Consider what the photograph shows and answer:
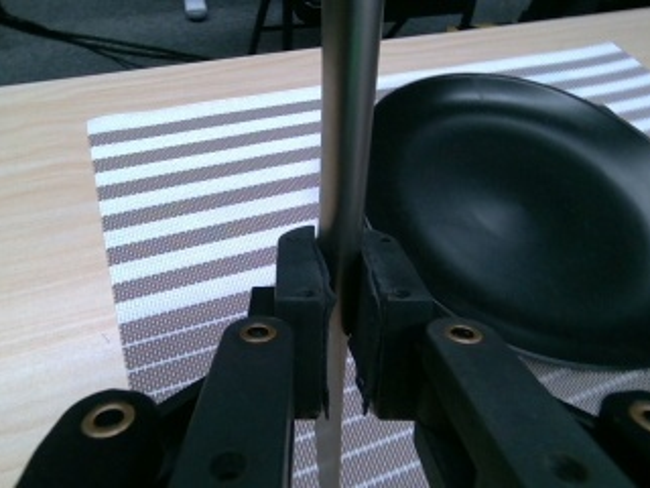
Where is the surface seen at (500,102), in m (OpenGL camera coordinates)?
(0.120, 0.097, -0.308)

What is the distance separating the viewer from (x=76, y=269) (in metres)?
0.218

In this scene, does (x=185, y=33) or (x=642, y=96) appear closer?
(x=642, y=96)

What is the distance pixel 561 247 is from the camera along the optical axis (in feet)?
0.850

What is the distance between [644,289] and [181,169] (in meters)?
0.267

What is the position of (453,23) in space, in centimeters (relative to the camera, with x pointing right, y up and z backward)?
(46.1, 79.3, -160.7)

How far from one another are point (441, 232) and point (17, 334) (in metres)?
0.221

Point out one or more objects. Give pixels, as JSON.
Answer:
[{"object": "slim metal utensil", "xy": [346, 153]}]

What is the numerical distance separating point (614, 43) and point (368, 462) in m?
0.430

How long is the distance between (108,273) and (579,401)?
0.239 m

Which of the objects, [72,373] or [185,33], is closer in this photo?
[72,373]

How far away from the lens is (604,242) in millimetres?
263

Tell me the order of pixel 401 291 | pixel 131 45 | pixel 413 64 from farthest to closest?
pixel 131 45 → pixel 413 64 → pixel 401 291

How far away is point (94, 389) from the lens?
187 millimetres

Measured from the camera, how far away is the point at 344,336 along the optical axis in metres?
0.098

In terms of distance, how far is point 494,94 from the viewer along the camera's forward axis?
0.308m

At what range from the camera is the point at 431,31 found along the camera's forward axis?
155.8cm

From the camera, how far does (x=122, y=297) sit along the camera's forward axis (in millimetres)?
213
